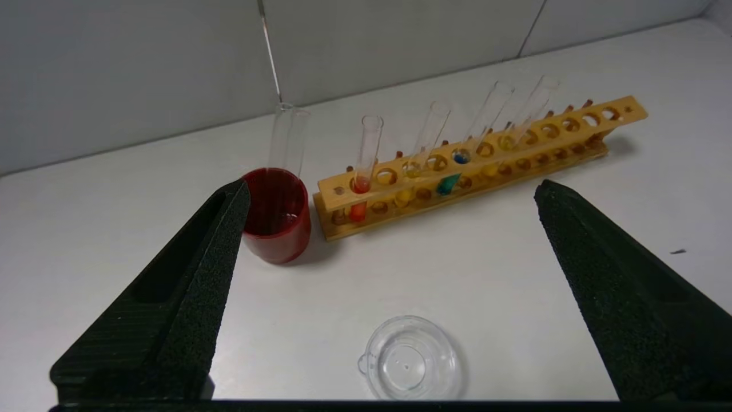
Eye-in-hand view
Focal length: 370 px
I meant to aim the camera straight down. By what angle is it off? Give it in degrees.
29
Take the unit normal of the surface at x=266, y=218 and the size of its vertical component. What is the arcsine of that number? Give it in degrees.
27
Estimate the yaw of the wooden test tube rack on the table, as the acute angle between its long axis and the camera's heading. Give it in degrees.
66
